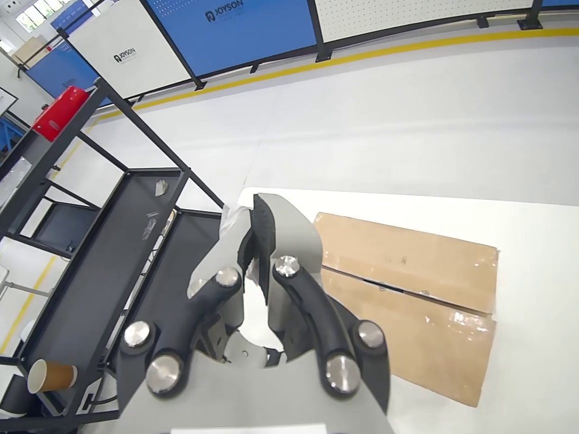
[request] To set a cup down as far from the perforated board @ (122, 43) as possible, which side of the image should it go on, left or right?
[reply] right
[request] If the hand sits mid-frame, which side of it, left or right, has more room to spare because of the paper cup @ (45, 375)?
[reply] right
